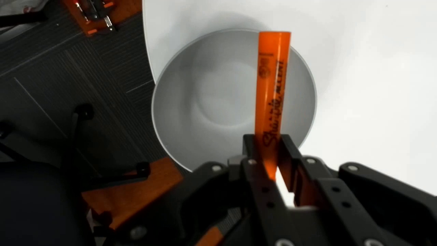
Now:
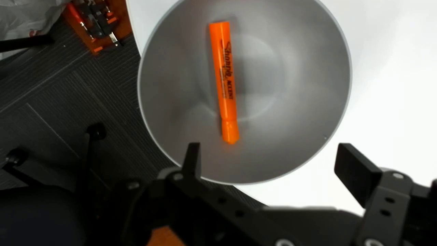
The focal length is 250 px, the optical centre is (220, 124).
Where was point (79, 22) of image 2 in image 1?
[74, 2]
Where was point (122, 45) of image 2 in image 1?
[116, 30]
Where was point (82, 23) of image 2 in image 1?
[77, 4]
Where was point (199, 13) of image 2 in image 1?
[205, 45]
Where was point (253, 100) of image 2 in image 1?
[240, 112]
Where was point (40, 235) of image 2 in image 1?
[28, 208]
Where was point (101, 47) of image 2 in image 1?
[95, 29]
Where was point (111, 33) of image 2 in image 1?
[106, 17]
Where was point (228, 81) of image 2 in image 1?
moved
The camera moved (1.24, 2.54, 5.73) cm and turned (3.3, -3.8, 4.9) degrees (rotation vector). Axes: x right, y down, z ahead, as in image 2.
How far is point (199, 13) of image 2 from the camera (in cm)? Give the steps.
Match in image 1: (205, 45)
Lens distortion: small
Without the rotation = (205, 45) rotated by (-3.3, 3.8, -4.9) degrees = (216, 62)
Shift in y = 62 - 13 = 49 px
Pixels from centre = 62 - 124 = -62 px
Depth = (focal length * move down - pixels from centre * move ahead) / shift = (250 * 2.54 - (-62) * 5.73) / 49 = (635 - (-355.26)) / 49 = 990.26 / 49 = 20.2 cm
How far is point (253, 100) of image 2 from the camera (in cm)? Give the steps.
Match in image 1: (240, 112)
Lens distortion: small
Without the rotation = (240, 112) rotated by (-3.3, 3.8, -4.9) degrees = (256, 124)
Shift in y = 124 - 100 = 24 px
Pixels from centre = 124 - 124 = 0 px
Depth = (focal length * move down - pixels from centre * move ahead) / shift = (250 * 2.54 - 0 * 5.73) / 24 = (635 - 0) / 24 = 635 / 24 = 26.5 cm
